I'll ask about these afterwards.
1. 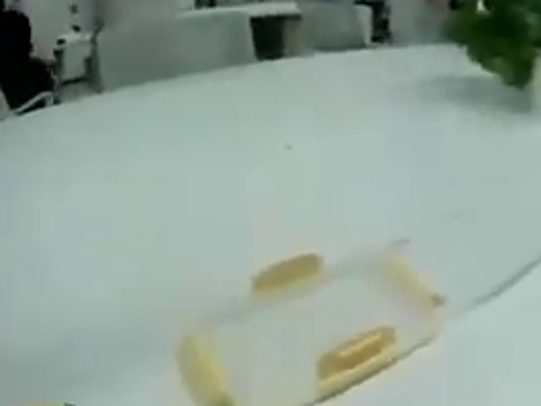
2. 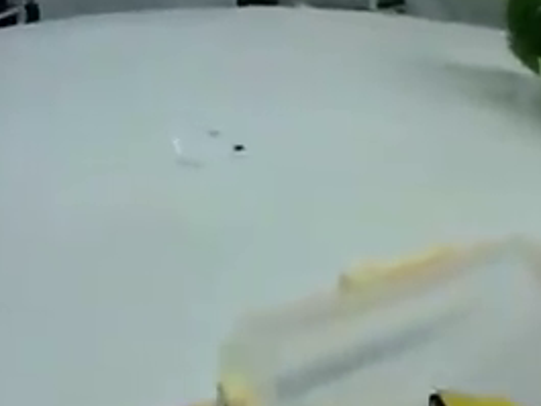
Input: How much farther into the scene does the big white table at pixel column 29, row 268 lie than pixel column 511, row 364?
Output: 5.3 cm
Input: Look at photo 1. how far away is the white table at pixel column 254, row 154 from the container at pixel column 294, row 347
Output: 35.8 cm
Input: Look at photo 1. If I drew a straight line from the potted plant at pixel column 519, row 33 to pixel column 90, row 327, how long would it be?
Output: 83.8 cm
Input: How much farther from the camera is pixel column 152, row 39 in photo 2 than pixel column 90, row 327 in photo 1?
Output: 30.6 cm
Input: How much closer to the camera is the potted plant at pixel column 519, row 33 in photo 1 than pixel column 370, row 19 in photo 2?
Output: 28.6 cm
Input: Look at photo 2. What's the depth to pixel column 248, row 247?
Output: 27.9 cm
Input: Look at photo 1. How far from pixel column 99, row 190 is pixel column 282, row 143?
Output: 27.6 cm
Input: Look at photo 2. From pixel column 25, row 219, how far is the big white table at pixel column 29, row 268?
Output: 5.1 cm
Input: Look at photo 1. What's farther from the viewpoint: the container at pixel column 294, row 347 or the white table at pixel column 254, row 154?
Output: the white table
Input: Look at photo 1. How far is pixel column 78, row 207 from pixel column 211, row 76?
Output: 66.7 cm
